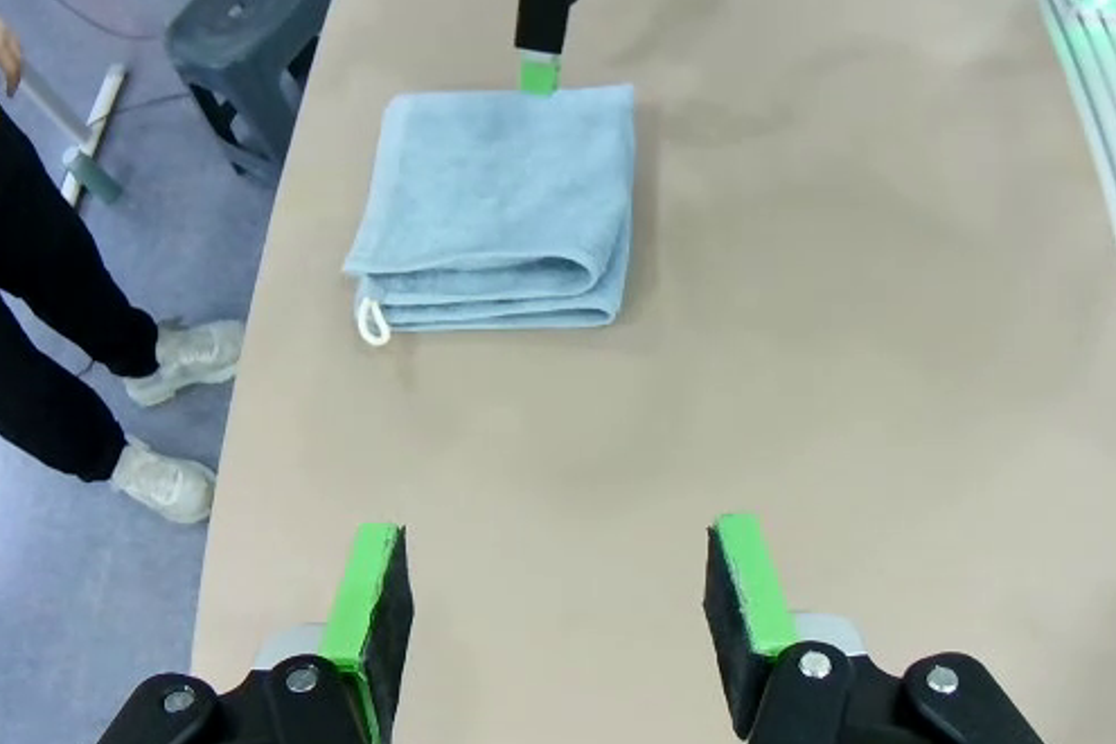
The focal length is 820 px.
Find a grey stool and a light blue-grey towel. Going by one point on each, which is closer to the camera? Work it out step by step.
Grey stool: at (242, 41), depth ~ 130.7 cm
Light blue-grey towel: at (499, 206), depth ~ 52.9 cm
Depths: 52.9 < 130.7
Closer: light blue-grey towel
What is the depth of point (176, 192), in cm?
176.9
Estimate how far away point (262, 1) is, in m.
1.340
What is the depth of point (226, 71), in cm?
130.6
